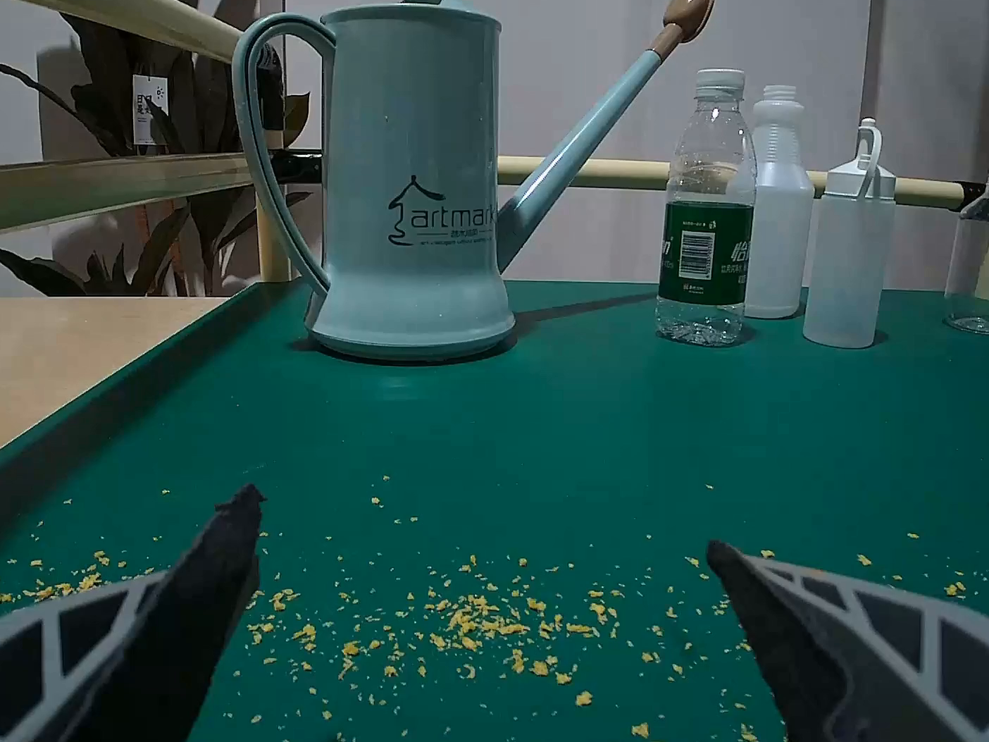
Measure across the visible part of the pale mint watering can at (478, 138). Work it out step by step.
Real span ≈ 20.0 cm
Opposite edges: (471, 7), (490, 348)
Span in pixels = √((490 − 471)² + (348 − 7)²) = 342 px
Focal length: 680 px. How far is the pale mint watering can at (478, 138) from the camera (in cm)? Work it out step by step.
Distance = focal length × real span / span in pixels = 680 × 20.0 / 342 = 39.8 cm
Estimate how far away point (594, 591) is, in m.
0.204
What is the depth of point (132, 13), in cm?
33.6
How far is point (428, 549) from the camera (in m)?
0.223
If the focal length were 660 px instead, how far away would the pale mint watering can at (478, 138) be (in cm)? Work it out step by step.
Distance = focal length × real span / span in pixels = 660 × 20.0 / 342 = 38.6 cm
